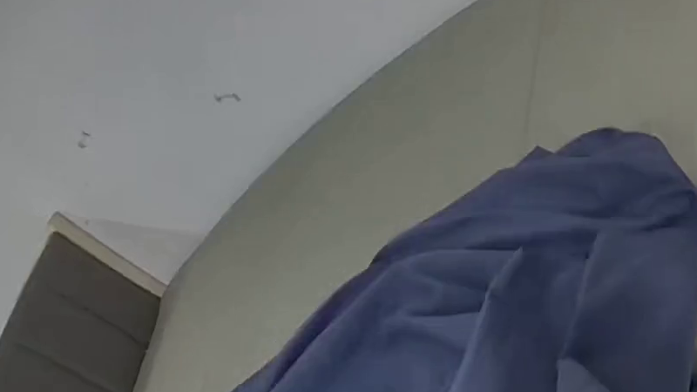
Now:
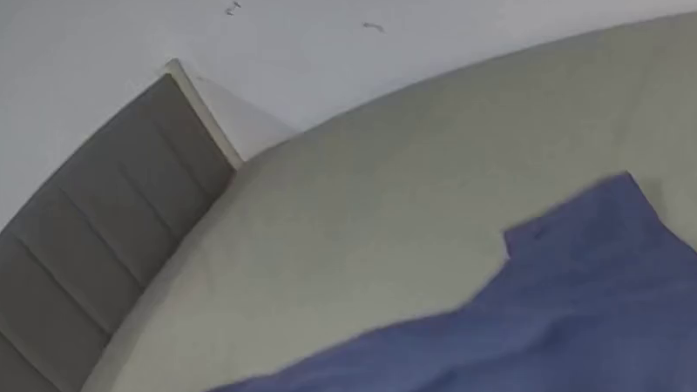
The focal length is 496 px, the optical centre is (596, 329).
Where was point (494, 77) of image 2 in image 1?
[371, 106]
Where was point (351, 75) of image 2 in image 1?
[230, 157]
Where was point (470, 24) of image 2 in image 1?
[330, 51]
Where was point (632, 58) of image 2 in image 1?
[523, 23]
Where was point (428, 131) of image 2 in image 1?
[308, 209]
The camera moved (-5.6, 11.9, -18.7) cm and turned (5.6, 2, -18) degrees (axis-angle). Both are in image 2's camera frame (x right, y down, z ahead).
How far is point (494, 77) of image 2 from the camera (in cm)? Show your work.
In image 1: (371, 106)
Lens distortion: too large to triangulate
Depth by eye ≈ 86.2 cm
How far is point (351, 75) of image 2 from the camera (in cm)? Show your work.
In image 1: (230, 157)
Lens distortion: too large to triangulate
Depth by eye ≈ 100.7 cm
